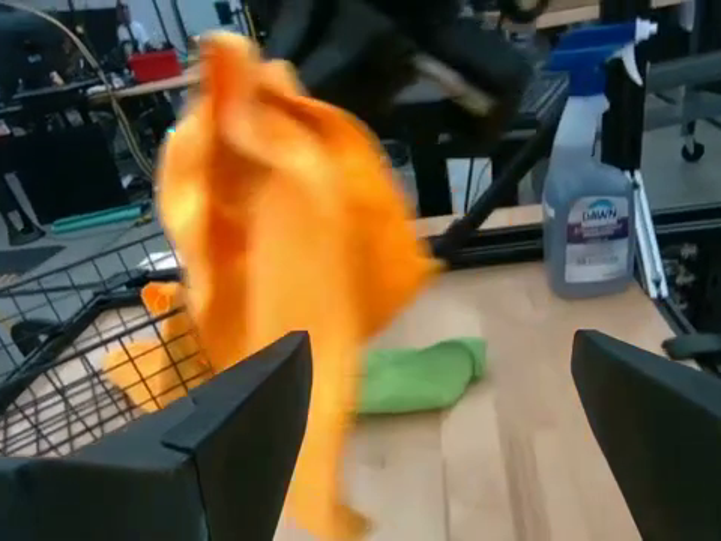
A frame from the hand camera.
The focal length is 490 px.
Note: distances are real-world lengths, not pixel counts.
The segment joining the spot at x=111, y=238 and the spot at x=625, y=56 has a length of 378 cm.
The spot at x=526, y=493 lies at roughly 35 cm from the camera.
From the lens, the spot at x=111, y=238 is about 364 cm away.
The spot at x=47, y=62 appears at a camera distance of 395 cm.
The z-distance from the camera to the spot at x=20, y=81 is 390 cm.
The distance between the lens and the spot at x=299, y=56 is 24 cm.
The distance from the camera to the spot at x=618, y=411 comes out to 8 cm.
